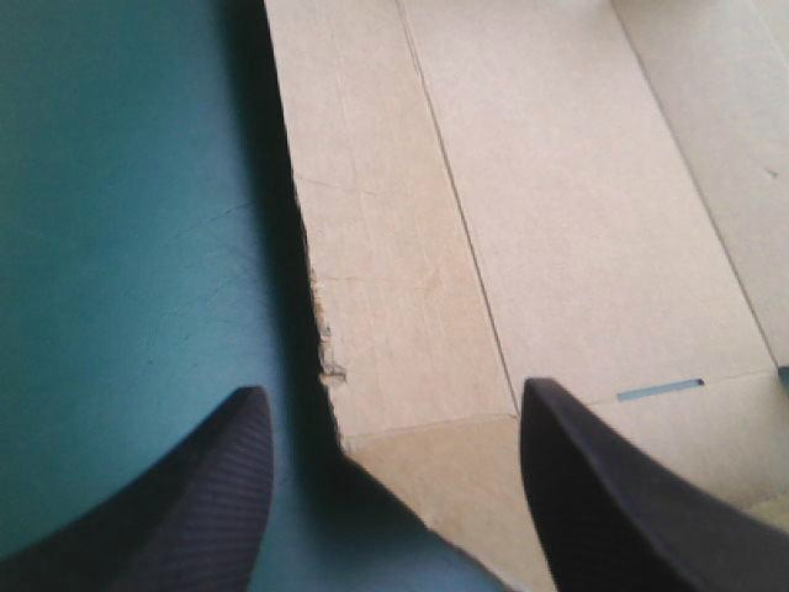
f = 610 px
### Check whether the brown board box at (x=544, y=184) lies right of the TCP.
Yep

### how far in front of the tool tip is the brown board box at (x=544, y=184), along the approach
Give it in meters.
Around 0.231 meters

